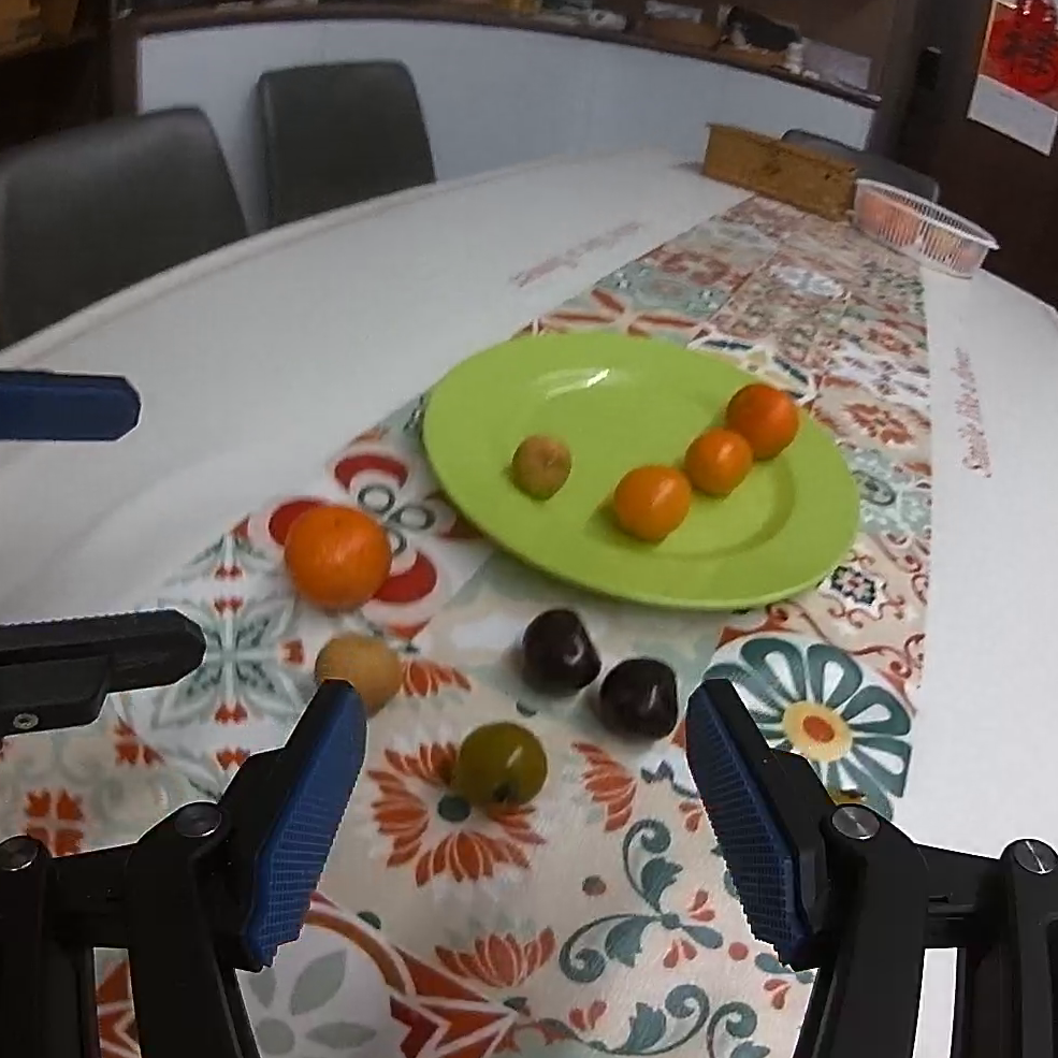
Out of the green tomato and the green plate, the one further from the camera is the green plate.
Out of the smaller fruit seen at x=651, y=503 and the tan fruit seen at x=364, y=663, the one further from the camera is the smaller fruit.
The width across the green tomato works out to twenty-seven millimetres.
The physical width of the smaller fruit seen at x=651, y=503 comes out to thirty-two millimetres.
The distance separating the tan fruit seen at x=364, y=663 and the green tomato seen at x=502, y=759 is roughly fifty-four millimetres.
